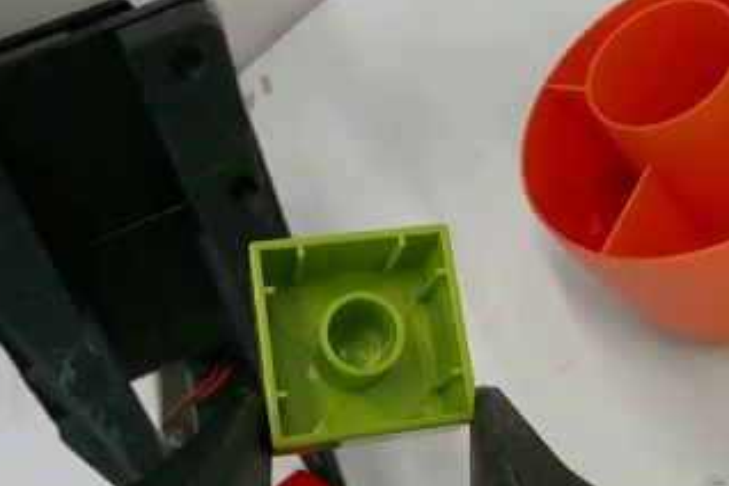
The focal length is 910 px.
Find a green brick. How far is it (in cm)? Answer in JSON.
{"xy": [363, 338], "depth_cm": 14.4}
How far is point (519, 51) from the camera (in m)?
0.582
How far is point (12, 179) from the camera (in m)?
0.212
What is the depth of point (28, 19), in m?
0.211
